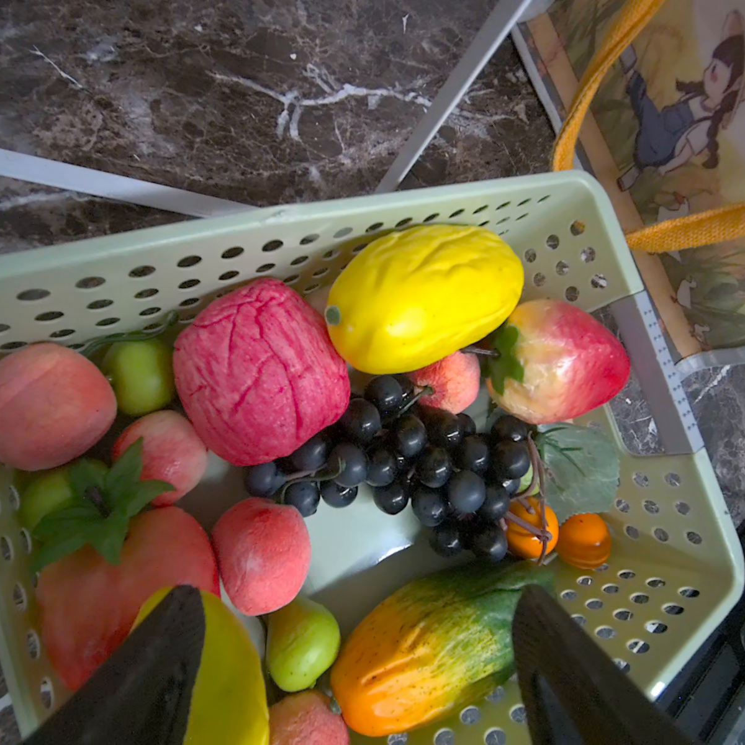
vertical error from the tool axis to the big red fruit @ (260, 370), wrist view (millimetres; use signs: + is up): 23
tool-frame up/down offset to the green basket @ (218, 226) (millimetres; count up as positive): 68
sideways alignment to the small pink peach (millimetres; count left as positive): 34
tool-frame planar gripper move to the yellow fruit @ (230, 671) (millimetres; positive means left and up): 31, -21
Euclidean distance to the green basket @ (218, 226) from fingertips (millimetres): 110
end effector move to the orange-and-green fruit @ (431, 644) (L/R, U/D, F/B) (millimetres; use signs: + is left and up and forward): -32, -82, 45
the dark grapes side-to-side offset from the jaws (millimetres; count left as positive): -28
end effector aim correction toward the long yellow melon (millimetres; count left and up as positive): -25, 45
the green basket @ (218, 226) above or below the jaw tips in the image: above
